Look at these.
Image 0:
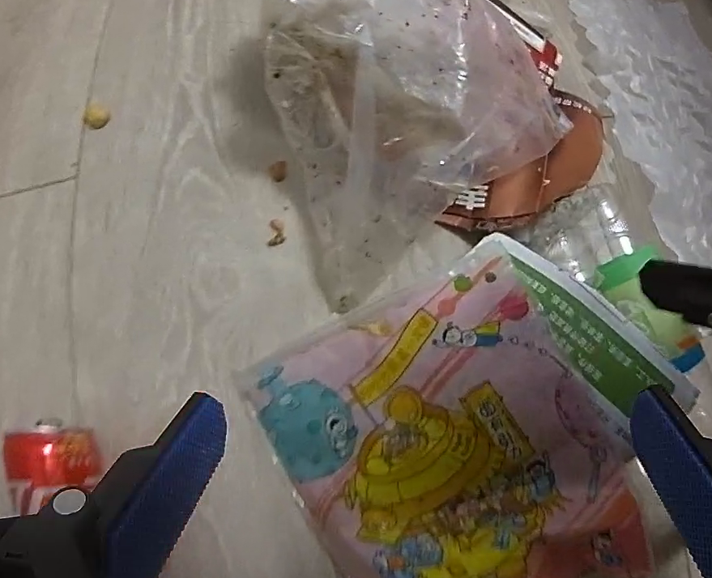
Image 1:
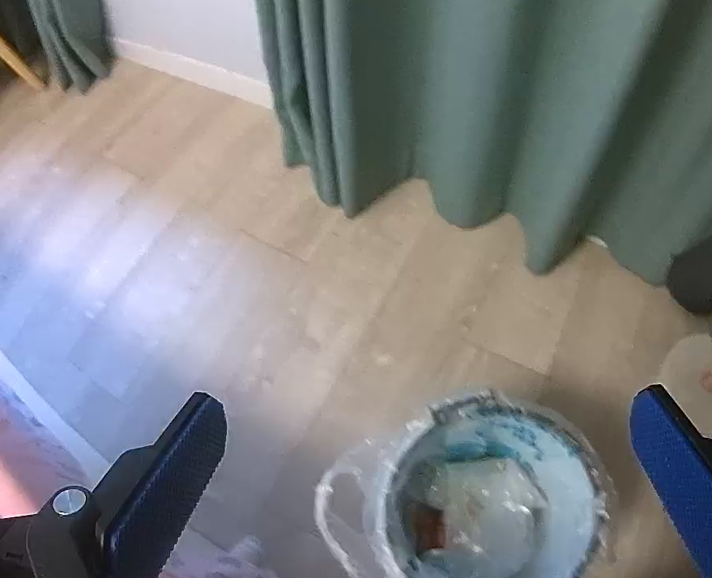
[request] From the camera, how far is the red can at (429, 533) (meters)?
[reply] 0.557
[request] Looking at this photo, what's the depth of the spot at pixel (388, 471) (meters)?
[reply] 0.486
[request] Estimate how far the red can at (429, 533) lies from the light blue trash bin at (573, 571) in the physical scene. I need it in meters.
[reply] 0.187
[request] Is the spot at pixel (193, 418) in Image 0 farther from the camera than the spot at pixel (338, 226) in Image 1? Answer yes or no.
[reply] No
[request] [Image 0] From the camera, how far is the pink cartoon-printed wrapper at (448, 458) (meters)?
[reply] 0.215
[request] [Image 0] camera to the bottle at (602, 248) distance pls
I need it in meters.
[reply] 0.238
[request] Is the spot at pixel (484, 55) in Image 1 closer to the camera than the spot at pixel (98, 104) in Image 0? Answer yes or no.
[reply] No
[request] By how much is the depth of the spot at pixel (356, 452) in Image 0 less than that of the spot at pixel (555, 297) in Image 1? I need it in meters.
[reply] 0.694
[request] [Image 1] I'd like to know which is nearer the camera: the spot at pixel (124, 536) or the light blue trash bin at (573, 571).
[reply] spot at pixel (124, 536)
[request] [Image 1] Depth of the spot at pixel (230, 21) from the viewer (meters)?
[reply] 1.033
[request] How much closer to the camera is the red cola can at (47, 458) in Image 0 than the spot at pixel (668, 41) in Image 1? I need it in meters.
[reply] 0.288
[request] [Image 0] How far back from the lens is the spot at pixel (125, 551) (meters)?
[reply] 0.072
